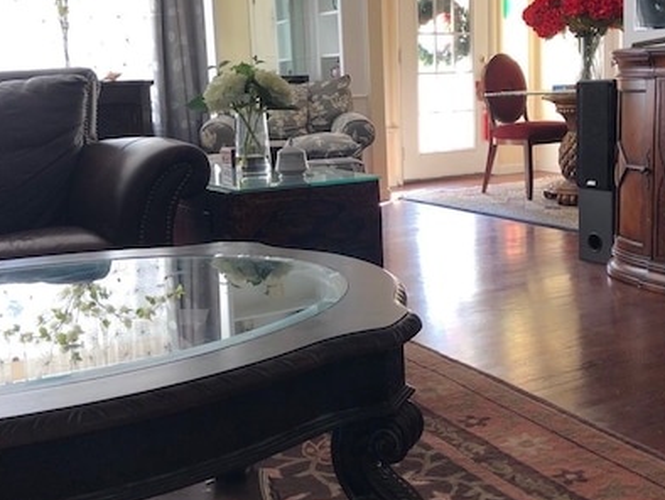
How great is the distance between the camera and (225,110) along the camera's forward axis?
125 inches

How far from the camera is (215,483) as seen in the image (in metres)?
1.77

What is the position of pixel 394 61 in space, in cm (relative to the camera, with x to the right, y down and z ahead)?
(50, -152, 692)

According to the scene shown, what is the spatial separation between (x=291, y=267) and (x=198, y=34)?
4.32 m

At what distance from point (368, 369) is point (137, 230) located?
64.6 inches

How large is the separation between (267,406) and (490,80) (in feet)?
17.1

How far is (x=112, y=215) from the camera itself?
2714mm

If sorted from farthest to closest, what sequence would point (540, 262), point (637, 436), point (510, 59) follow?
point (510, 59)
point (540, 262)
point (637, 436)

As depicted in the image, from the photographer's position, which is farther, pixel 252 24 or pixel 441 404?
pixel 252 24

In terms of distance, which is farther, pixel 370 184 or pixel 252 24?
pixel 252 24

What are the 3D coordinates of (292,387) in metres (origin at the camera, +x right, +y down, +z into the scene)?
(-0.05, 0.17, 1.11)

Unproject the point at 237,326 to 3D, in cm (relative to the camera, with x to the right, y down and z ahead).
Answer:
(-14, 11, 132)

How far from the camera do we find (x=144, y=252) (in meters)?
1.94

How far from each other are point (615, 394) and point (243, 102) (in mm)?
1661

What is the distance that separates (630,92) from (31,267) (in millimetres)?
2468

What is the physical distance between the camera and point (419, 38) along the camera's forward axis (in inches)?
275

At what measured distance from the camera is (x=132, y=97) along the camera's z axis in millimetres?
4297

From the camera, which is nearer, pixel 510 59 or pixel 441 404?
pixel 441 404

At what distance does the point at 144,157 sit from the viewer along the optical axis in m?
2.72

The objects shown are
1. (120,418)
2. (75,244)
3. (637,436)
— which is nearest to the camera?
(120,418)

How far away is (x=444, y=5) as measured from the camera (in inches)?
276

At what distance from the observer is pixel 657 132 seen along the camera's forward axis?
3275 mm

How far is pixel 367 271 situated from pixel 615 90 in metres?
2.50
